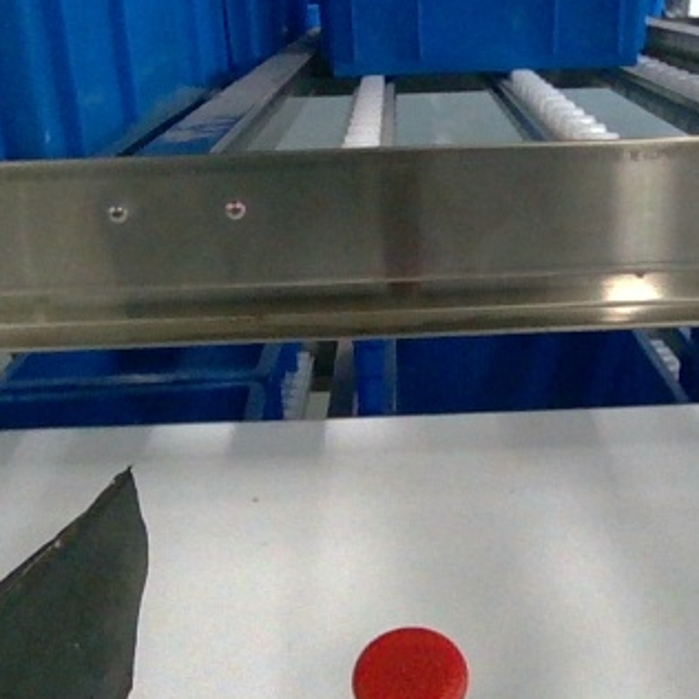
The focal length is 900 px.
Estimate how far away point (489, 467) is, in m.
0.49
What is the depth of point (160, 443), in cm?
51.7
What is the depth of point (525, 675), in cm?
37.9
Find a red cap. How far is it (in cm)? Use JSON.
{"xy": [412, 673], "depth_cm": 29.2}
